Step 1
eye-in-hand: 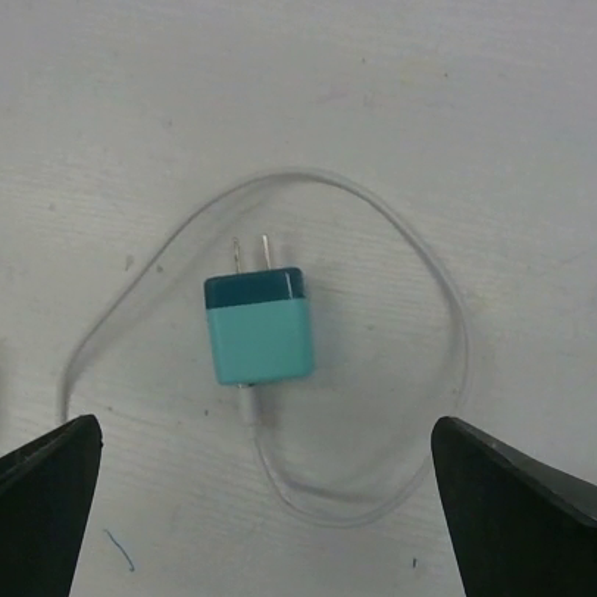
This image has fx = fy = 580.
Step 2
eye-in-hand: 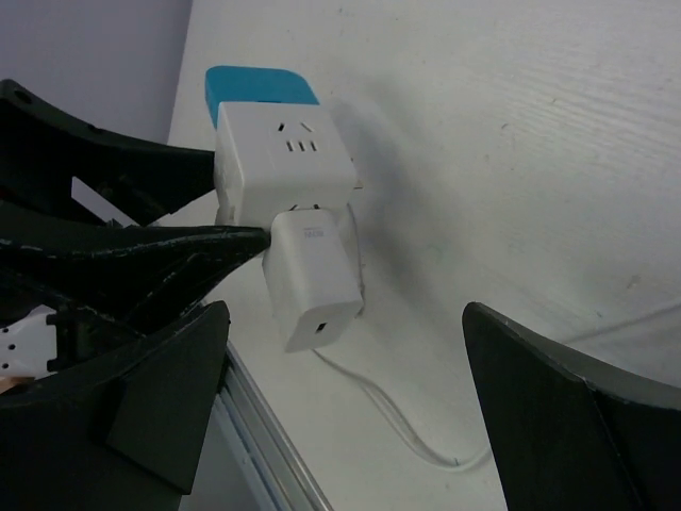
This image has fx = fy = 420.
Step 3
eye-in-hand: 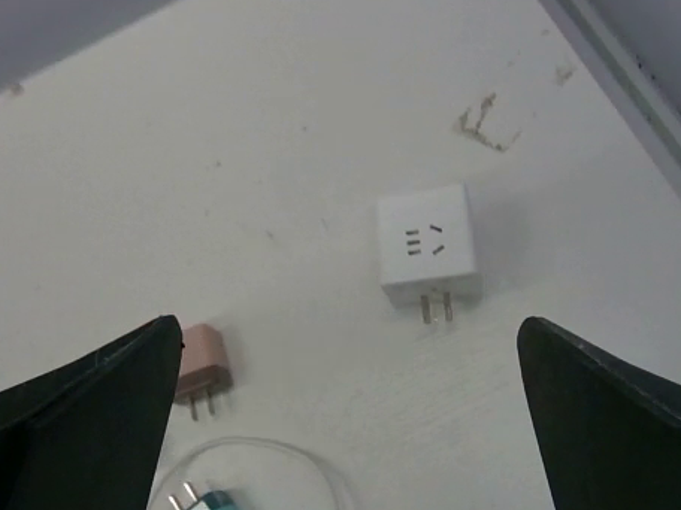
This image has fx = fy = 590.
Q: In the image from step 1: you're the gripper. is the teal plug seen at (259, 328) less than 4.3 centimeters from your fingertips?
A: no
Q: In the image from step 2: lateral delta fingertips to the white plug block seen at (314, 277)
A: 1.5 centimeters to the left, roughly.
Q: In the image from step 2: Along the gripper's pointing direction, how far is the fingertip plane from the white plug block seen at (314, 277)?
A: Looks like 3.8 centimeters.
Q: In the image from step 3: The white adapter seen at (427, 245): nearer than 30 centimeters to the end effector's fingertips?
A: yes
